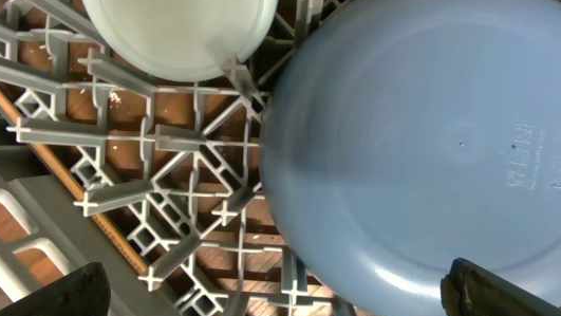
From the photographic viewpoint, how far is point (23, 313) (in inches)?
2.51

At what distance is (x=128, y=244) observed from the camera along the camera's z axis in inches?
9.79

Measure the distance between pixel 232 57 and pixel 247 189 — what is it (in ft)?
0.322

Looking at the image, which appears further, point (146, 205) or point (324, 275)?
point (146, 205)

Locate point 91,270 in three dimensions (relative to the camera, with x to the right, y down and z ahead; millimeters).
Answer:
(-49, 29, 86)

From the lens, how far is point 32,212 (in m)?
0.208

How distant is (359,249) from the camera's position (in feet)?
0.530

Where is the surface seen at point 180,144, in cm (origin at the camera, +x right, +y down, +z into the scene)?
(-6.3, -0.9, 21.2)

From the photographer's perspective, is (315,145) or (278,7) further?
(278,7)

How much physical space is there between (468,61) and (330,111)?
66 millimetres

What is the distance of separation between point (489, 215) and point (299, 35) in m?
0.135

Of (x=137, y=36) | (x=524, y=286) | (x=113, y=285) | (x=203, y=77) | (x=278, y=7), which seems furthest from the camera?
(x=278, y=7)

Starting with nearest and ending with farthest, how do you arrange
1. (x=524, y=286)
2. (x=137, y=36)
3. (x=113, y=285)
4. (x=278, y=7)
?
(x=524, y=286), (x=137, y=36), (x=113, y=285), (x=278, y=7)

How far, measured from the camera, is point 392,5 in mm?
166

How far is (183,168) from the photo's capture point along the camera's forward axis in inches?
10.01

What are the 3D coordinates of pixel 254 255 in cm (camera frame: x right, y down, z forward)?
(-2.1, 7.5, 26.4)

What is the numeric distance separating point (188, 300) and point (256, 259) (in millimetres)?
59

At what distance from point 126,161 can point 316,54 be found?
0.577 ft

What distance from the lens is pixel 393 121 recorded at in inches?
6.27

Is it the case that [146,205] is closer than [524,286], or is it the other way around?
[524,286]

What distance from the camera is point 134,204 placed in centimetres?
25.4

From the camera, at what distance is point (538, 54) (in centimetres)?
15.8

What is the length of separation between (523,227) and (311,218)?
0.095 meters
